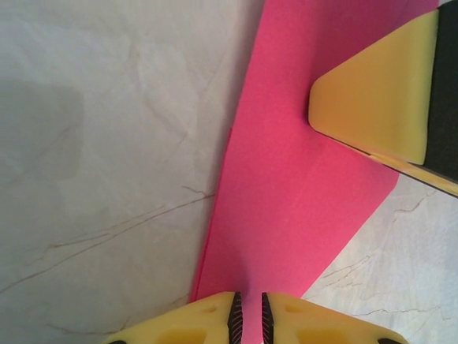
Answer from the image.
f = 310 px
Relative to my gripper, is the pink paper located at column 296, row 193 on the left or the right? Answer in JSON.

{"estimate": "right"}

how far do I still have to push forward to be even with the pink paper
I need it in inches. Answer in JSON.

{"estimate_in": 1.0}

